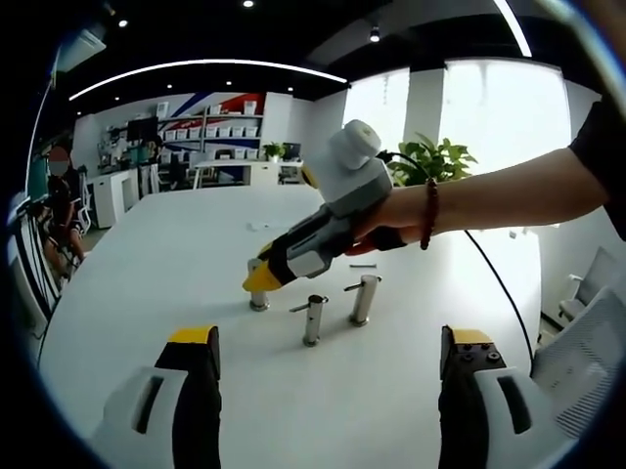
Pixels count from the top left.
Is it the case that pixel (155, 248) is closer to the camera than pixel (243, 104)? -> yes
distance from pixel (243, 104) to pixel (322, 74)? [m] Reply in plain English. -> Straight line: 2.24 metres.
What distance is pixel (409, 115) from the camera at? [m] Reply in plain English. -> The depth is 2.66 metres.
